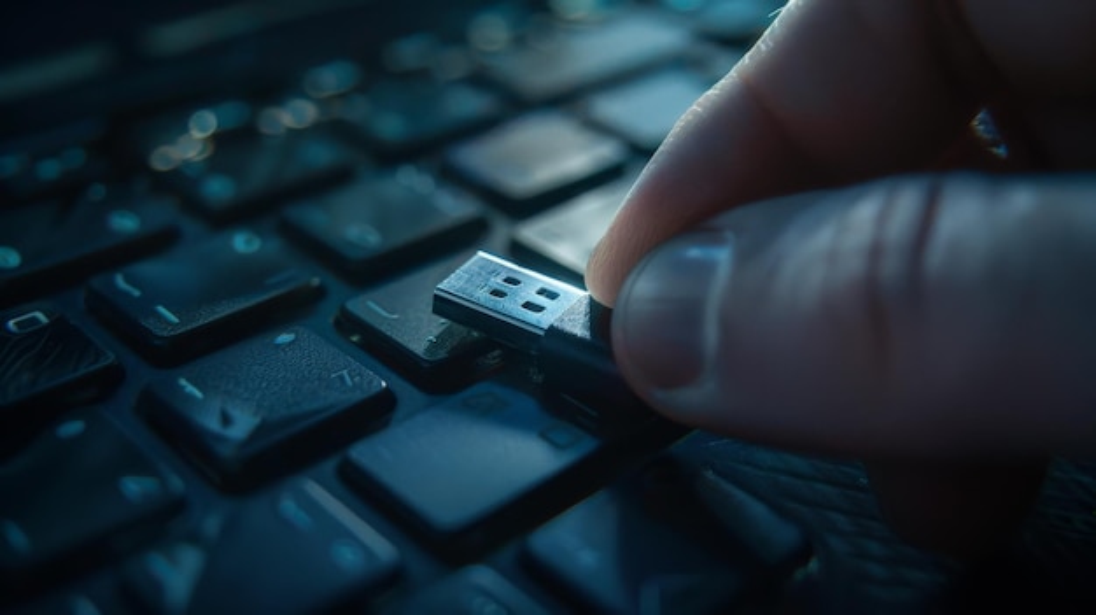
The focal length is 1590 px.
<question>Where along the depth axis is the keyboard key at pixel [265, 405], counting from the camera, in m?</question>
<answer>Maybe 0.116 m.</answer>
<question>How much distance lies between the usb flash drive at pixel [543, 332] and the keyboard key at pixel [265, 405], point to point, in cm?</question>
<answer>Just about 2.2 cm.</answer>
